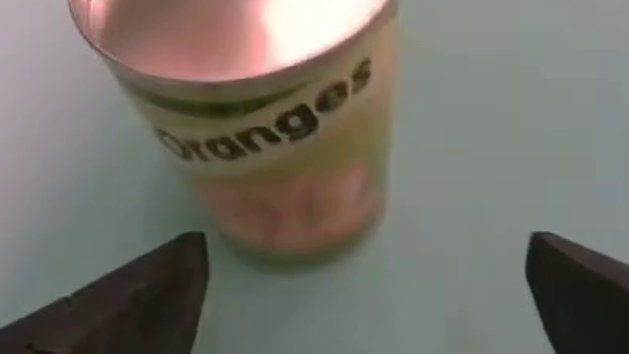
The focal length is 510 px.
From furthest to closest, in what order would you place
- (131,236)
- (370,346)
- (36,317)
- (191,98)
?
1. (131,236)
2. (370,346)
3. (191,98)
4. (36,317)

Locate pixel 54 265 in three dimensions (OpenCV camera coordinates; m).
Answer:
(-0.093, 0.031, 0.184)

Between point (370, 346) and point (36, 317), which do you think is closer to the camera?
point (36, 317)

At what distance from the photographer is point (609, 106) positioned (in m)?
0.197

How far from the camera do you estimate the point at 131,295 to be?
0.247 feet

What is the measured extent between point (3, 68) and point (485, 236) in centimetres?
22.0

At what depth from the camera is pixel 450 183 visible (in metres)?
0.187

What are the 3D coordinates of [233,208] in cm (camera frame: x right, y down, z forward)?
(-2.1, 0.8, 13.4)

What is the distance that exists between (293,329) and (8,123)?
0.152 m

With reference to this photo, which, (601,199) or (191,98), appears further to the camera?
(601,199)

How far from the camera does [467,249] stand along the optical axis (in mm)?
174

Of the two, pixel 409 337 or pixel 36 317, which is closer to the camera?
pixel 36 317

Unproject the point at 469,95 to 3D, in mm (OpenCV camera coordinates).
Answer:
(63, -33, 205)

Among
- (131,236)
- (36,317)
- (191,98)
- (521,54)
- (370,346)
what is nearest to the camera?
(36,317)

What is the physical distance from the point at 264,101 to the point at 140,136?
0.423ft

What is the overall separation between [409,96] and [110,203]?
12.4 centimetres

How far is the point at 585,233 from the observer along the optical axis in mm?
173

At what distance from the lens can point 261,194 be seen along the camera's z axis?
0.124m

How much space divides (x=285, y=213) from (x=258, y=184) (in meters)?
0.018

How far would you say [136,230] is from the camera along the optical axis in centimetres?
18.8

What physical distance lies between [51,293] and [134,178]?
0.050 metres

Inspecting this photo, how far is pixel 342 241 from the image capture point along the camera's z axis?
0.165 meters

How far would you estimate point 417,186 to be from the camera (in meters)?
0.187
